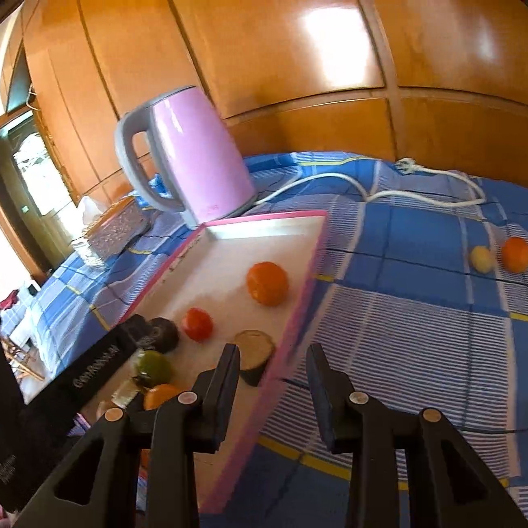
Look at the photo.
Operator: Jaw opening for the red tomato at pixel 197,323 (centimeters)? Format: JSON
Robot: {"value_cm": 3.0}
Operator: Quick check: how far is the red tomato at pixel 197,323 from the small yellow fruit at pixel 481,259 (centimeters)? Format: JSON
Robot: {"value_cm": 28.0}
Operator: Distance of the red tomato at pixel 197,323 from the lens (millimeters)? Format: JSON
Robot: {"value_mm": 209}
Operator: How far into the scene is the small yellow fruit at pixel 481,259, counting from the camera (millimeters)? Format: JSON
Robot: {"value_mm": 182}
